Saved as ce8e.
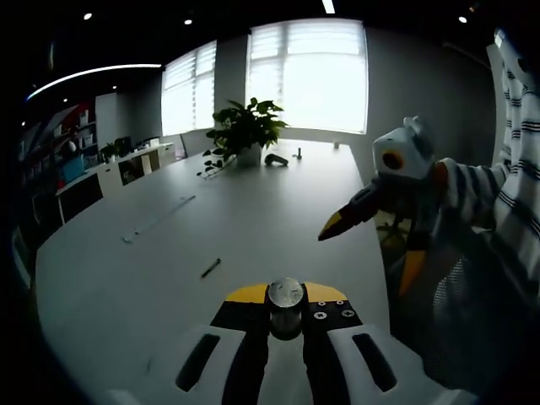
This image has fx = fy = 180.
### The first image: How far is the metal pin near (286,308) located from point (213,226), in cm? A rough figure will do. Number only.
37

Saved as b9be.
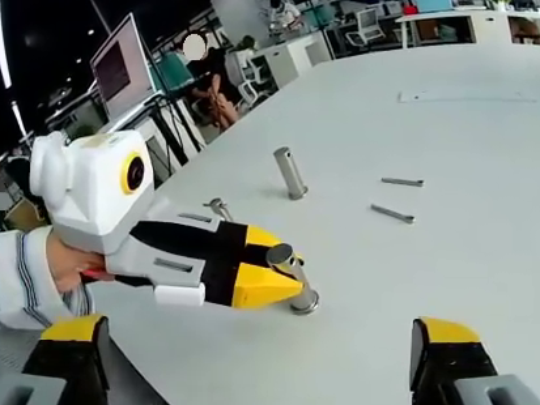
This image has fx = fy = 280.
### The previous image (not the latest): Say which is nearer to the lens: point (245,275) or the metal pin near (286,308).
metal pin near (286,308)

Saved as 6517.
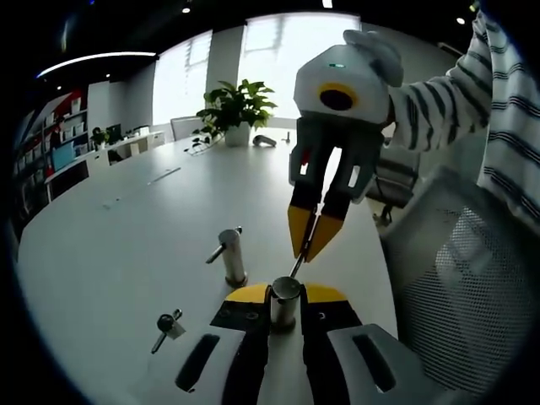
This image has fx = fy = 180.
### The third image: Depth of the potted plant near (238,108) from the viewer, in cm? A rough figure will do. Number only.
76

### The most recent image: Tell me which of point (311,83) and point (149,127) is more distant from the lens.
point (149,127)

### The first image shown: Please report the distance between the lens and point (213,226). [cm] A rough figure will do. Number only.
41

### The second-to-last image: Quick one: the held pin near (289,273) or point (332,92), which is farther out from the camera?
point (332,92)

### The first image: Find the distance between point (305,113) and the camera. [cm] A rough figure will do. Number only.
221

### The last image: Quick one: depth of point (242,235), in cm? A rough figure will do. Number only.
26

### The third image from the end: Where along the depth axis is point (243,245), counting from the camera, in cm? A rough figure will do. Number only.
36

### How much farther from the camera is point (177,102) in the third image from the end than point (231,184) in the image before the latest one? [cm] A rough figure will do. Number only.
235

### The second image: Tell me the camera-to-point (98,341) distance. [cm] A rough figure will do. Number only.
10

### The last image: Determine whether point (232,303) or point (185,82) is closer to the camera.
point (232,303)

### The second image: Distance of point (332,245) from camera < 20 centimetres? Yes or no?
No

